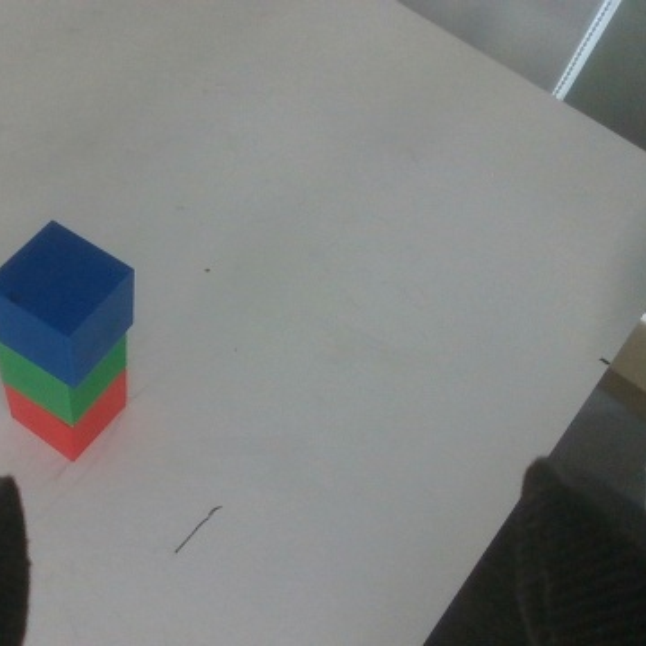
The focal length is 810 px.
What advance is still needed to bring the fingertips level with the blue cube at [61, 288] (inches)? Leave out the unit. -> 10.6
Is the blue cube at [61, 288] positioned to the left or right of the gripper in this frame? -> left
